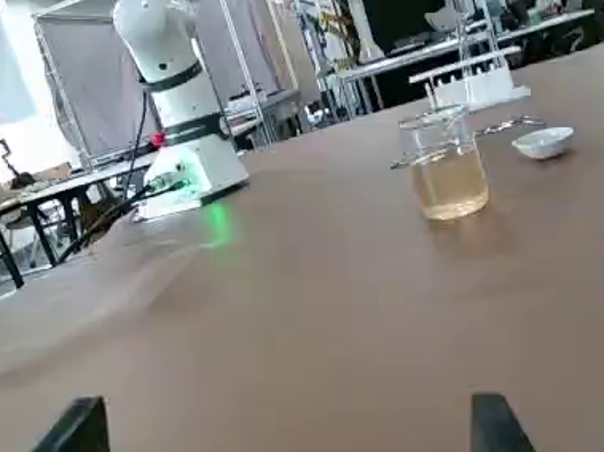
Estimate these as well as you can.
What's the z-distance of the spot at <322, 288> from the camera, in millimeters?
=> 533 millimetres
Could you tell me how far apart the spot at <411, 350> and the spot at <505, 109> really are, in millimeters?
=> 840 millimetres
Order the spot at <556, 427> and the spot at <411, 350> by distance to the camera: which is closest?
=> the spot at <556, 427>
